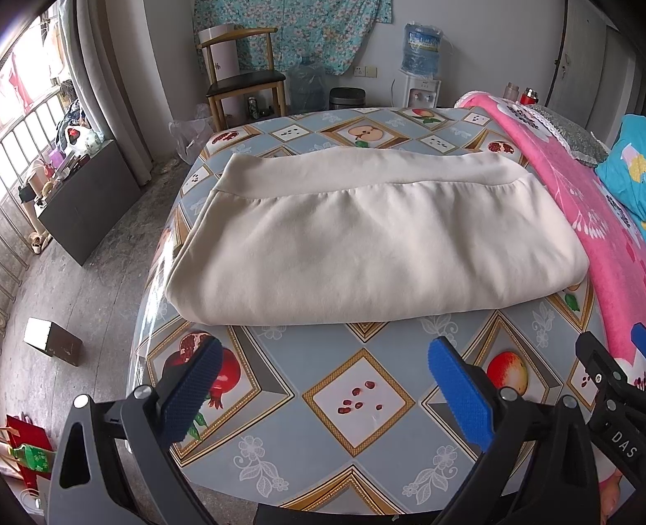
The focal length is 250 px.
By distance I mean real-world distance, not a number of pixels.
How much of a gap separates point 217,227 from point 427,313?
187 millimetres

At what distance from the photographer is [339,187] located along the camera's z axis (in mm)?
241

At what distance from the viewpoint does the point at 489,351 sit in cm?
15.9

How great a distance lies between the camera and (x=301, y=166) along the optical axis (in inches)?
10.58

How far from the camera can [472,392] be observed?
0.215 ft

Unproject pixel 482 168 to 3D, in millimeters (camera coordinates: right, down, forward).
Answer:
(200, -120, 259)

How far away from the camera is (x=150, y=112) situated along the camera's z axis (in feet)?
3.577

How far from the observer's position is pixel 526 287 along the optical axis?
0.528 feet

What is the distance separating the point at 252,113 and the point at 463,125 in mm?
1582

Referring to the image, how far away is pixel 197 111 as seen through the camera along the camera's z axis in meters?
1.303

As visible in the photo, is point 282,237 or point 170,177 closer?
point 282,237

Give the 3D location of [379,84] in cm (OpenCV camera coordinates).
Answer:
(41.5, -130.8, 149.3)

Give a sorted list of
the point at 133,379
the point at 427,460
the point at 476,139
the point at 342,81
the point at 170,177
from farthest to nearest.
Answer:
1. the point at 342,81
2. the point at 170,177
3. the point at 476,139
4. the point at 133,379
5. the point at 427,460

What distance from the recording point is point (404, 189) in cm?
21.7

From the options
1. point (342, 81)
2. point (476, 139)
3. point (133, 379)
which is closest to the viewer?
point (133, 379)

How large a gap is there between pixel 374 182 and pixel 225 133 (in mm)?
345

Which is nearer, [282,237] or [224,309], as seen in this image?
[224,309]

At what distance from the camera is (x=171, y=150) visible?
1320 millimetres

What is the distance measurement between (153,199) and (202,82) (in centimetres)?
89.1

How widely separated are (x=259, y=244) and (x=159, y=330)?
12.2cm

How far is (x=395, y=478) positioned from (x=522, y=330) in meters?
0.158

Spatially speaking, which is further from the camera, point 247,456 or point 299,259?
point 299,259

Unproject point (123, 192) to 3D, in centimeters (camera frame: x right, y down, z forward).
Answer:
(-108.5, -39.4, 103.3)
